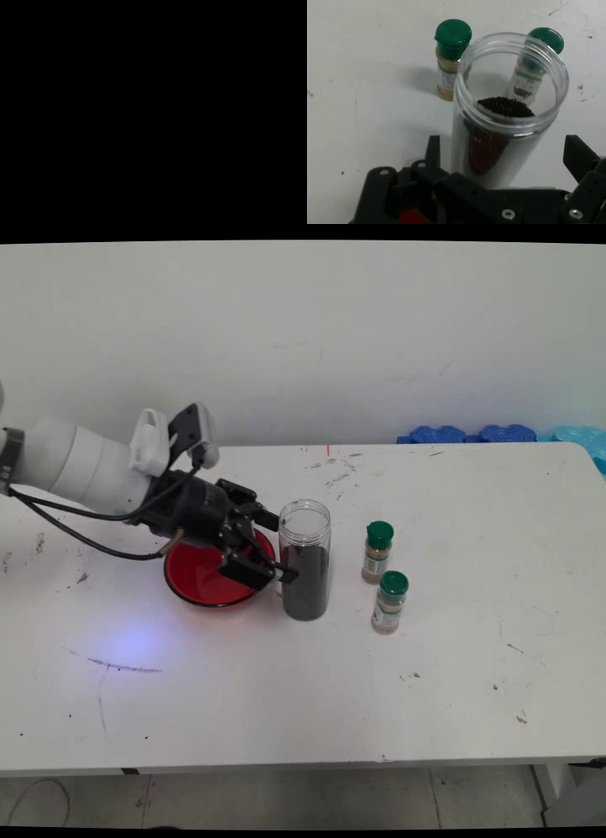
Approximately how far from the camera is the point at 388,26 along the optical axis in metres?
0.417

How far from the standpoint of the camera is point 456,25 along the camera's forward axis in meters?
0.283

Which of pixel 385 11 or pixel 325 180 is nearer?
pixel 325 180

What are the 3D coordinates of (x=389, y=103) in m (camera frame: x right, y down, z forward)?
(-0.083, -0.011, 0.350)

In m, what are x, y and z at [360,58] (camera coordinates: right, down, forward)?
(-0.131, -0.072, 0.385)

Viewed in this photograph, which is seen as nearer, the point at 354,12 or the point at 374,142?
the point at 374,142

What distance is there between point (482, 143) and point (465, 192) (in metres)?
0.065

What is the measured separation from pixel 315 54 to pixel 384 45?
0.301 feet

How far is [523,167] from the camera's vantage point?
12.43 inches

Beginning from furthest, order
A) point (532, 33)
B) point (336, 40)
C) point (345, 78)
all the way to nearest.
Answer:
1. point (336, 40)
2. point (345, 78)
3. point (532, 33)

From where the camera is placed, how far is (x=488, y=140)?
163mm

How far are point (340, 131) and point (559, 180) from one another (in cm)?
25.1

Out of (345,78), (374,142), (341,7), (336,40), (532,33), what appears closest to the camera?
(532,33)

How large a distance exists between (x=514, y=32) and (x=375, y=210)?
0.370 metres

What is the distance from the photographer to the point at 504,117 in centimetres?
14.5

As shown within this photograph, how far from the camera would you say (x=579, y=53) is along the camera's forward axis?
403 mm

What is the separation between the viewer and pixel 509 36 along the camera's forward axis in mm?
162

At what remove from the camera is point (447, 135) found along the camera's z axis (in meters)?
0.331

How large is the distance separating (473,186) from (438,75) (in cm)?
23.0

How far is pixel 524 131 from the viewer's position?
0.152m

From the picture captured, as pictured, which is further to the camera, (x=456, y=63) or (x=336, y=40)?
(x=336, y=40)

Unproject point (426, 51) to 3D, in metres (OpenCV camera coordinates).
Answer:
(-0.043, -0.085, 0.396)

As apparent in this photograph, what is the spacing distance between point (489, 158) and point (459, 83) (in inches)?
2.38
